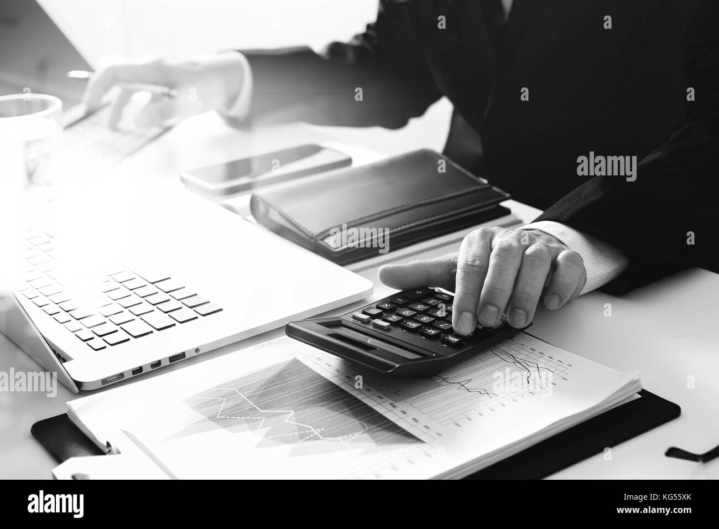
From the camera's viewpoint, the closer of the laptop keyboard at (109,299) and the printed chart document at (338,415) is the printed chart document.
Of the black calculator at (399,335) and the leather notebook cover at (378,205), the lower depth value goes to the black calculator.
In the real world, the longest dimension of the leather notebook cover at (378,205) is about 18.7 centimeters.
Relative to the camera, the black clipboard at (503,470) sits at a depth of 52.9 centimeters.
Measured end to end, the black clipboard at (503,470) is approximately 32.7 centimeters.
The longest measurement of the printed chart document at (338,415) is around 31.0 centimeters.
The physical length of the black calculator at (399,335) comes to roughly 13.8 centimeters.
